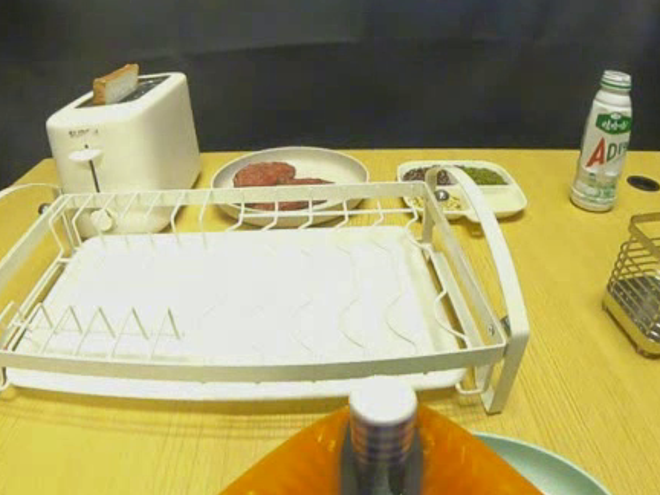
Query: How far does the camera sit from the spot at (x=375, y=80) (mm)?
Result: 823
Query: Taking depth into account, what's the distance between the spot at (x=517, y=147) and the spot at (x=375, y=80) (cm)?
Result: 32.3
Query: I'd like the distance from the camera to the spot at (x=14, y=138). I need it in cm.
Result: 82.5
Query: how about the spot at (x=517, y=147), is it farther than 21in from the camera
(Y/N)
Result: Y.
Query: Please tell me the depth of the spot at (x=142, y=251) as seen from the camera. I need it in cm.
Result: 50.9
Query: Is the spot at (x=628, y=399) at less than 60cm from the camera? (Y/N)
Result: Y.
